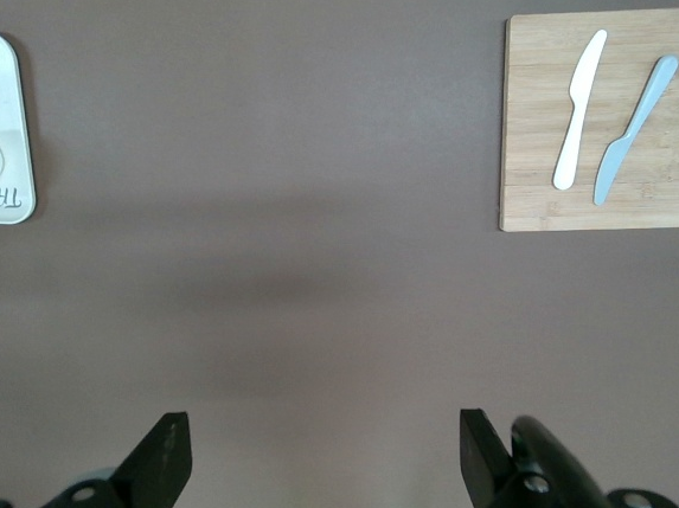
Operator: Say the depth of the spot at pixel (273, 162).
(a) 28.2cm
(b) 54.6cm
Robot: (b) 54.6cm
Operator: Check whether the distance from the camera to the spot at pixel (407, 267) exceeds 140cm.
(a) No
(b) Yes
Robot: (a) No
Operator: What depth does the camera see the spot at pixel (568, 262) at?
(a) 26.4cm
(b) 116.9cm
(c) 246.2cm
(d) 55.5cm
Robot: (d) 55.5cm
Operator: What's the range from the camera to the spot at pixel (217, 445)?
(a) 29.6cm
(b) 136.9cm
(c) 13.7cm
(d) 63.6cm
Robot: (d) 63.6cm
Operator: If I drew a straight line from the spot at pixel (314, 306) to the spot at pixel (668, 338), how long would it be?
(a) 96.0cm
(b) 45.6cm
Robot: (b) 45.6cm
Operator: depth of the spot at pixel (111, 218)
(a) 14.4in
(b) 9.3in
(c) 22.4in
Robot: (c) 22.4in
